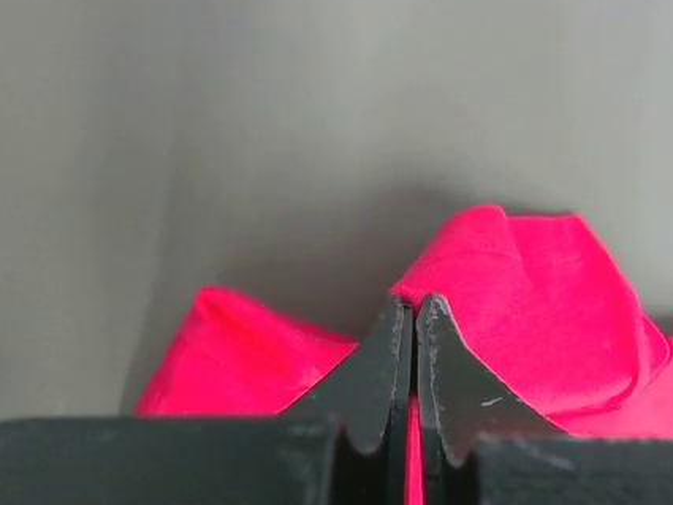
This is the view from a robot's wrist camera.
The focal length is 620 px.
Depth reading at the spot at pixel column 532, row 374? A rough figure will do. Roughly 0.22 m
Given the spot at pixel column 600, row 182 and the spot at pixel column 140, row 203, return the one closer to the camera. The spot at pixel column 140, row 203
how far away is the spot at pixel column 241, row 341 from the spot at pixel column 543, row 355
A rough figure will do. Roughly 0.11 m
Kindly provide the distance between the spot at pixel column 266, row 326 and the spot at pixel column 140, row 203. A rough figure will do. Roughly 0.06 m
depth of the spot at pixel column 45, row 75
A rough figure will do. Roughly 0.21 m
